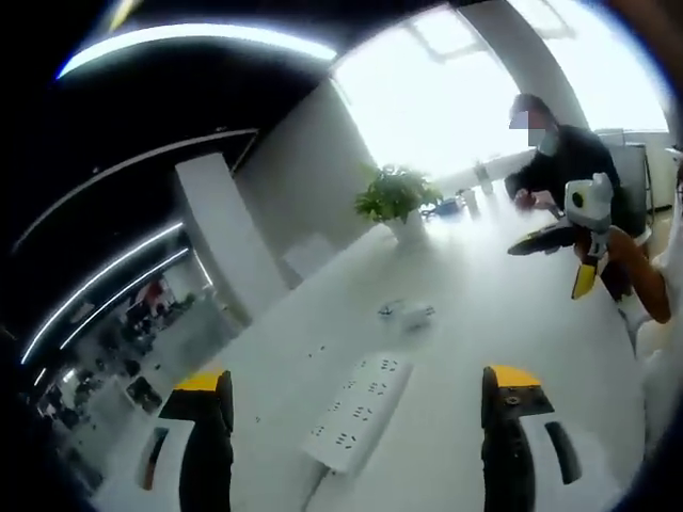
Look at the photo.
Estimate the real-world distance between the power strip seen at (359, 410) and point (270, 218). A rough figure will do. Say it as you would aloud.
twelve feet
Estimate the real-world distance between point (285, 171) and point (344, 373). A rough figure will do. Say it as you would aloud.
ten feet
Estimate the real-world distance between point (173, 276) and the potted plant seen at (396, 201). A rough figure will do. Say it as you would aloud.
fourteen feet
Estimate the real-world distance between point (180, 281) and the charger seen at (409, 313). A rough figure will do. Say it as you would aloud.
fifteen feet
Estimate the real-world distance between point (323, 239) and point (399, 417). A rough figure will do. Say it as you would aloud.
five feet
